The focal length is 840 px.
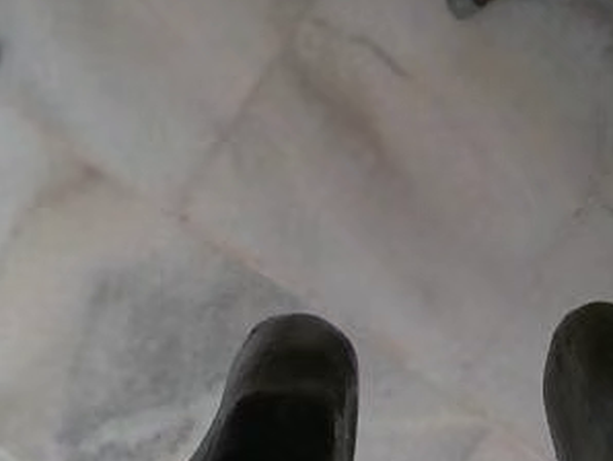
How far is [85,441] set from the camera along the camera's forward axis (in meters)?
0.712

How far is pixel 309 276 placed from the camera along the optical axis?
0.681 m

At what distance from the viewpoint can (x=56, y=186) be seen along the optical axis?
29.43 inches

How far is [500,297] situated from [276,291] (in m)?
0.180

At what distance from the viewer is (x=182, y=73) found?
2.402 ft

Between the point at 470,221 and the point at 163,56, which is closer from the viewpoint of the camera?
the point at 470,221

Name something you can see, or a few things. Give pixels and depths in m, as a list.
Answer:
- tiled floor (145,83): 0.739 m

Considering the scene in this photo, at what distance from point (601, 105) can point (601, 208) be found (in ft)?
0.265

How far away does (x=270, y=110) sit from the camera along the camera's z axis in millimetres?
709

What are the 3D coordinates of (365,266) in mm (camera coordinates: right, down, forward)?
(48, 29, 671)

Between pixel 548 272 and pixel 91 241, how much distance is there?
1.247 feet

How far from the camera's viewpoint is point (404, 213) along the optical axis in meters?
0.670

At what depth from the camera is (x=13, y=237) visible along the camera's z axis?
752 millimetres

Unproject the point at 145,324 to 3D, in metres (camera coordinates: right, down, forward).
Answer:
(-0.133, 0.079, 0.711)

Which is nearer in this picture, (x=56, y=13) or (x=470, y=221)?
(x=470, y=221)

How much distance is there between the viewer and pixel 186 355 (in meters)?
0.698

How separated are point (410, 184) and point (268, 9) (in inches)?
7.53
